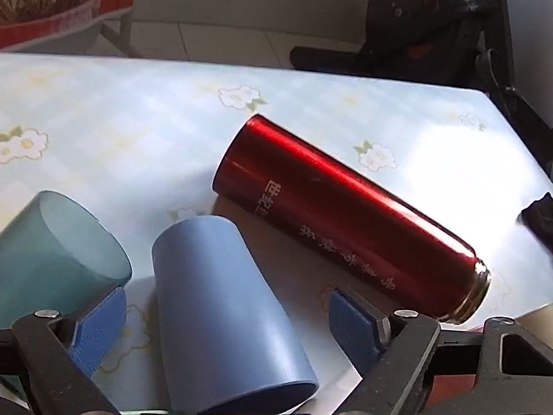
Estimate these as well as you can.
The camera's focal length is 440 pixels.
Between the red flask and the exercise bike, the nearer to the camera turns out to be the red flask.
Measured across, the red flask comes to 5.8 cm.
